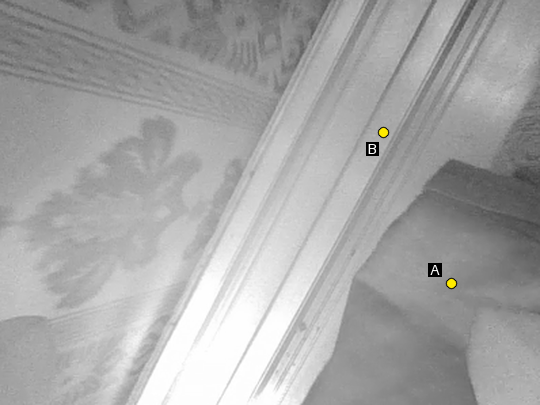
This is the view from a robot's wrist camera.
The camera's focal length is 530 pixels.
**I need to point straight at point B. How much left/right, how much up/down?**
Right by 3.7 centimetres; up by 0.7 centimetres.

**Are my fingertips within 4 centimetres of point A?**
Nope.

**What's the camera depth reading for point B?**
15.7 centimetres.

